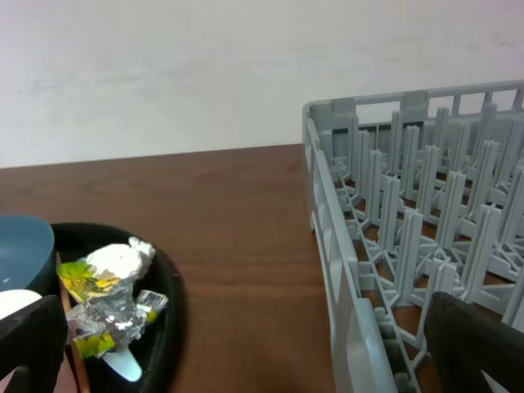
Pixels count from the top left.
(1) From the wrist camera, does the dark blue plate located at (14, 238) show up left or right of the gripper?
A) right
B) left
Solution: B) left
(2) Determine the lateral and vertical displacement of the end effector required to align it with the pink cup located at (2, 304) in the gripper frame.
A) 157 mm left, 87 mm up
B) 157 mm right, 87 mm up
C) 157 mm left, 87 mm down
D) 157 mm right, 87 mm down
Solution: C) 157 mm left, 87 mm down
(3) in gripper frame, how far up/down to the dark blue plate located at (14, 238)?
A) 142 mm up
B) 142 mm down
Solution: B) 142 mm down
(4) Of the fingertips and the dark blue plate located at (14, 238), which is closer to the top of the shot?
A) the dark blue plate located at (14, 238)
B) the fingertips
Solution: A) the dark blue plate located at (14, 238)
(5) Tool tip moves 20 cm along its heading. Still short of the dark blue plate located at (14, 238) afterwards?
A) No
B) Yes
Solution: B) Yes
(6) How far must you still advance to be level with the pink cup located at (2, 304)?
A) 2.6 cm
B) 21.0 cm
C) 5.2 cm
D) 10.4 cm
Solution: D) 10.4 cm
